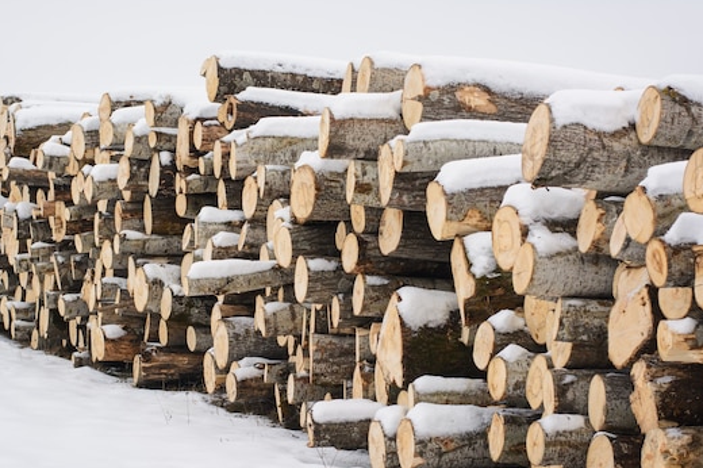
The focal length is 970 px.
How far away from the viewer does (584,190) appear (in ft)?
17.9

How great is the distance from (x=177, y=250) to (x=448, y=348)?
4.58 m

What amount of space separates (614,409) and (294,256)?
301 centimetres

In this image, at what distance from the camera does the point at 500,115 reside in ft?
21.4

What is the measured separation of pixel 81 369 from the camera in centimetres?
1084

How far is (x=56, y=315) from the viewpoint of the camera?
12.1 metres

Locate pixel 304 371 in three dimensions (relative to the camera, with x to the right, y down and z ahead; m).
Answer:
(-0.38, 1.10, 7.76)

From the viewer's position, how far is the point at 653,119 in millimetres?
4851

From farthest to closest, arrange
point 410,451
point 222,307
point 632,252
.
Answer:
point 222,307
point 410,451
point 632,252

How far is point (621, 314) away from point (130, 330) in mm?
6800

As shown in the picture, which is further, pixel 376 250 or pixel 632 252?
pixel 376 250

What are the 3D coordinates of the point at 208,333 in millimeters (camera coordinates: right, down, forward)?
(-1419, 989, 9591)

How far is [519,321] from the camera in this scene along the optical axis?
5.79 metres

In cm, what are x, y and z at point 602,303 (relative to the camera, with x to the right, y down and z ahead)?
(137, 38, 528)

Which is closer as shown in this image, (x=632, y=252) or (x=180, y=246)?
(x=632, y=252)

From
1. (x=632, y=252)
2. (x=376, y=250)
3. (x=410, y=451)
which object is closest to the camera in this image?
(x=632, y=252)

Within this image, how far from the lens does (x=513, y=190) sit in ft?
17.8

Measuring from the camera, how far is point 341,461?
22.7 feet

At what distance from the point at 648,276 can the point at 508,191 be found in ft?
3.24

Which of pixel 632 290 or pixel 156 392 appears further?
pixel 156 392

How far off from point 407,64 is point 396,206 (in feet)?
5.02

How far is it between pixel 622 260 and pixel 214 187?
520 centimetres

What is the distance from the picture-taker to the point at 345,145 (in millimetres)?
6647
